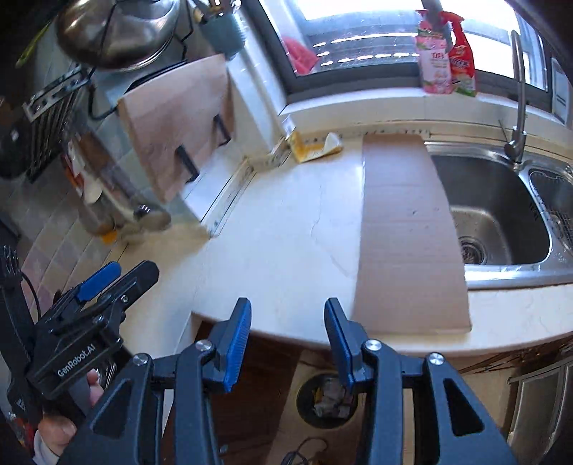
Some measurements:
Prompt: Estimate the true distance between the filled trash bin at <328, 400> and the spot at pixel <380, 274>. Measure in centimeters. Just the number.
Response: 72.5

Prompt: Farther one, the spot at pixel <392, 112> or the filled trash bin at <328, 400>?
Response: filled trash bin at <328, 400>

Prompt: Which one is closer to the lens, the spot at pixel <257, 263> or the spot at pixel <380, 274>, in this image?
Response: spot at pixel <380, 274>

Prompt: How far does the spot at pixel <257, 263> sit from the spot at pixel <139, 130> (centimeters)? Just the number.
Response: 30.7

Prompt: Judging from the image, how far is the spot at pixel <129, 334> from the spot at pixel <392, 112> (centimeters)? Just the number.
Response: 89.3

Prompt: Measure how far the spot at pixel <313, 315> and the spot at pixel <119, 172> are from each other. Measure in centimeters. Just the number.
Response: 52.1

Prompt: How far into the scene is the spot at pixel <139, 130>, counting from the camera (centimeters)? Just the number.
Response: 24.3

